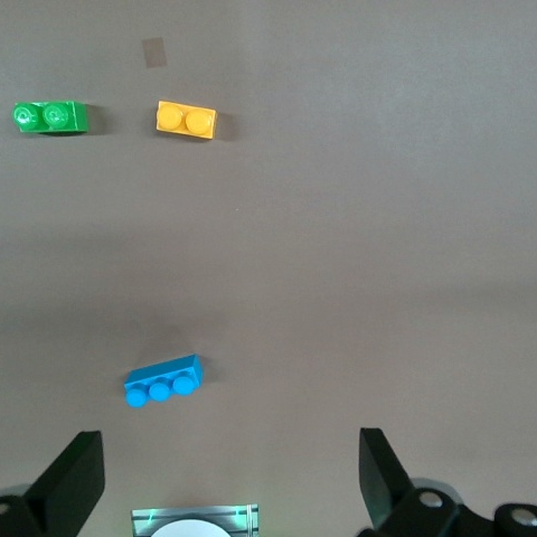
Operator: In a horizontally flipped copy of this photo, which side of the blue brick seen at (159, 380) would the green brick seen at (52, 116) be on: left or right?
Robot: right
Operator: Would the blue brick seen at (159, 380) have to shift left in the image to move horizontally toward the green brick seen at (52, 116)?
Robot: yes
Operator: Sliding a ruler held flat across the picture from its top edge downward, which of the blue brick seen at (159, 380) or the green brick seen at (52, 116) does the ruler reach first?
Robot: the green brick
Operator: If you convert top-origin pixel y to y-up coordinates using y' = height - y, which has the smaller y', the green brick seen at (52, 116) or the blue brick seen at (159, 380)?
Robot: the blue brick
